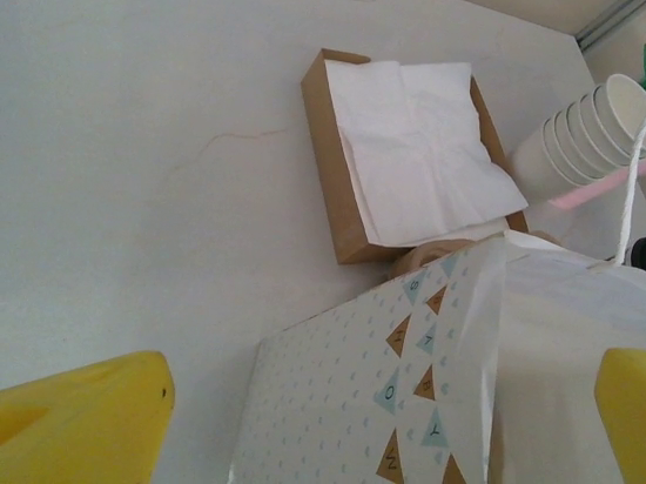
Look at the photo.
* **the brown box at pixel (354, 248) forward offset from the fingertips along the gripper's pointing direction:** 276 millimetres
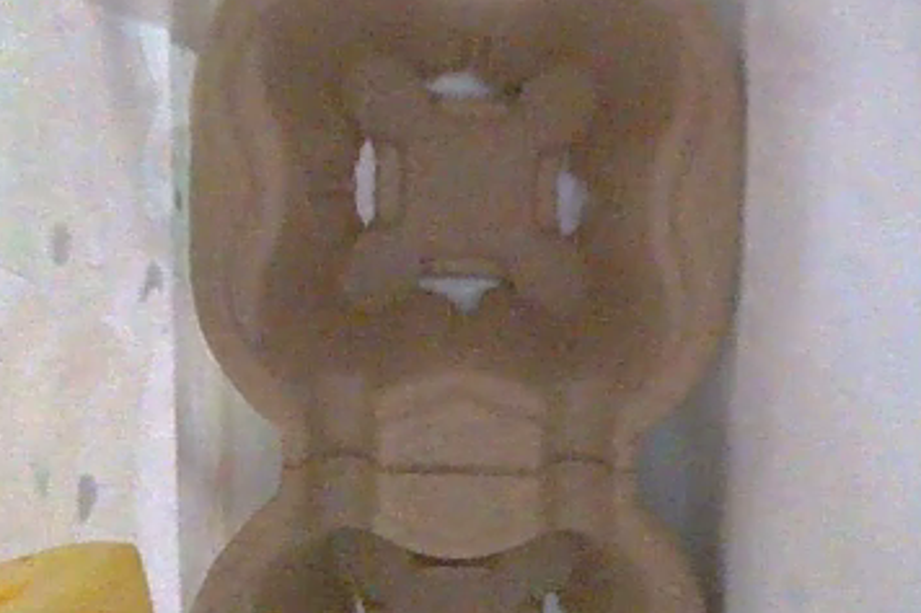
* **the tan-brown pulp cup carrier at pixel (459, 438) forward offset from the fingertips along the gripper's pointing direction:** 85 millimetres
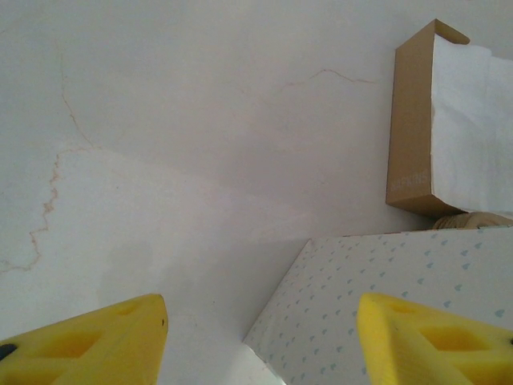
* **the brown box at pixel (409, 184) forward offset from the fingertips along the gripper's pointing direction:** 221 millimetres
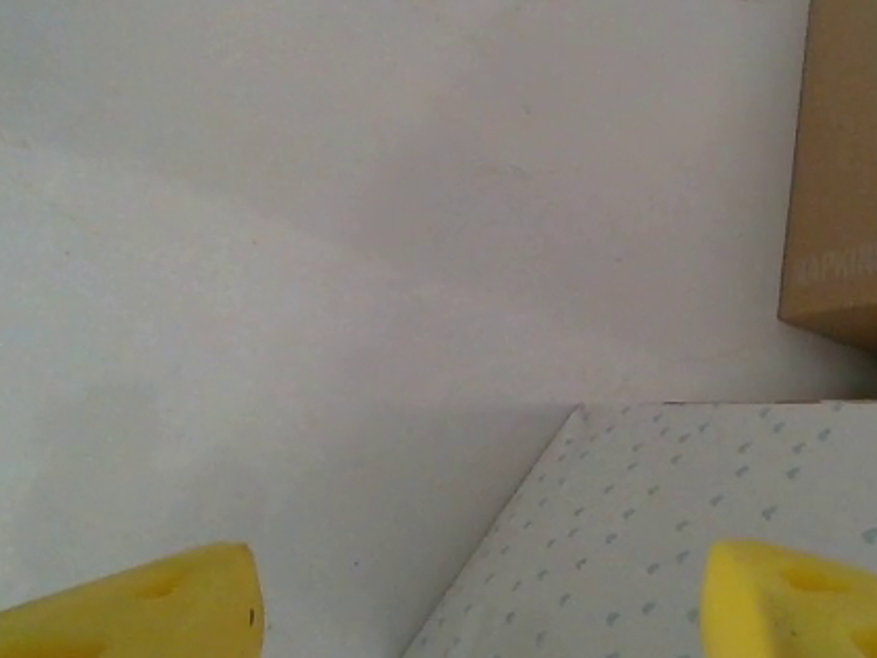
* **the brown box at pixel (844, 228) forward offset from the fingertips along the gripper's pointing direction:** 229 millimetres
